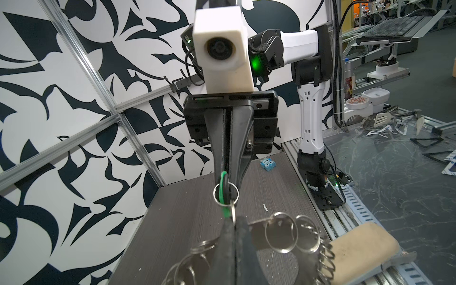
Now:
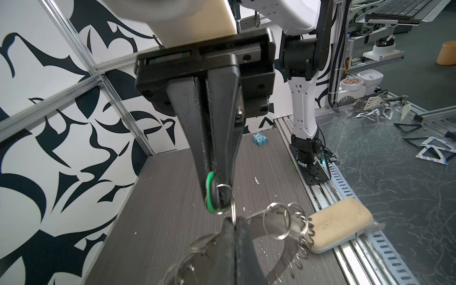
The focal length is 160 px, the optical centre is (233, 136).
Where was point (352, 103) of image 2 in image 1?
[360, 122]
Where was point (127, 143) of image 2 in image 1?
[140, 175]
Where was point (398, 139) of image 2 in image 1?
[418, 155]
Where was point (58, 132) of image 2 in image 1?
[78, 166]
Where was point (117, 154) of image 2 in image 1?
[129, 185]
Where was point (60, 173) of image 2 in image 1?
[74, 205]
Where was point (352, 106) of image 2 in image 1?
[361, 124]
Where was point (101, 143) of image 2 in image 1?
[115, 175]
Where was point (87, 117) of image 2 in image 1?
[104, 151]
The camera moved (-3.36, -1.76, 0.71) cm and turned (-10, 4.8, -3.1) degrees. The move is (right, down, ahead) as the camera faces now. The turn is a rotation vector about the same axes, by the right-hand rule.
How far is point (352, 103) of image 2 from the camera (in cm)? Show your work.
In image 1: (360, 122)
Lens distortion: small
Without the rotation = (360, 122) rotated by (10, -4.8, 3.1) degrees = (344, 101)
Shift in x = 344 − 352 = -8 px, too small to triangulate
Estimated depth ≈ 80.4 cm
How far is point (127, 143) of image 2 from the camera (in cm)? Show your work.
In image 1: (140, 175)
Lens distortion: small
Without the rotation = (140, 175) rotated by (10, -4.8, 3.1) degrees = (122, 142)
Shift in x = 122 − 127 = -5 px, too small to triangulate
Estimated depth ≈ 79.2 cm
